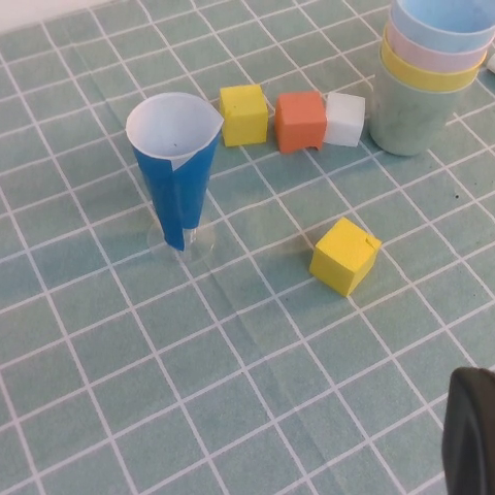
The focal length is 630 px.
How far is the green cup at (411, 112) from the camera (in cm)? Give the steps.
True span ≈ 6.4 cm
Endpoints: (370, 101), (444, 122)
Apparent span = sqrt((444 - 370)^2 + (122 - 101)^2) = 77 px
Distance from the camera = focal length * true span / apparent span = 630 * 6.4 / 77 = 52.4 cm
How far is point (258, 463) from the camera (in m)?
0.401
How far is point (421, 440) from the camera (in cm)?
41.5
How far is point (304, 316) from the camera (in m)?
0.459
